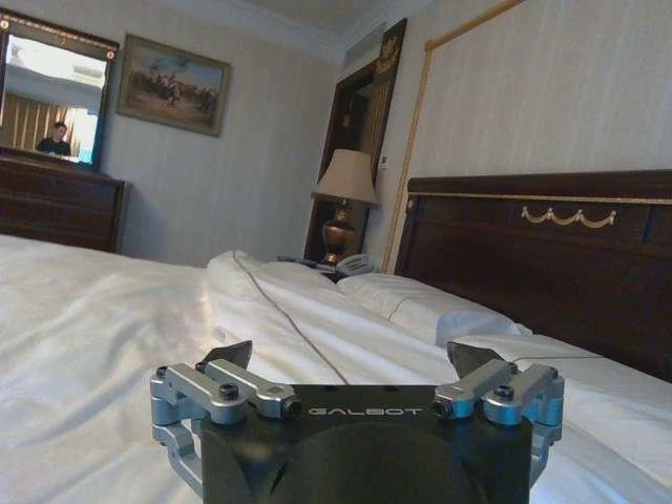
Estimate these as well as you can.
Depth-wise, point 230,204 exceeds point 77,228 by 0.8 m.
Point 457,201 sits 1.8 m from the camera.
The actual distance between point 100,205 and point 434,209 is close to 2.2 m.
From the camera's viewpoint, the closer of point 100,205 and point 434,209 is point 434,209.
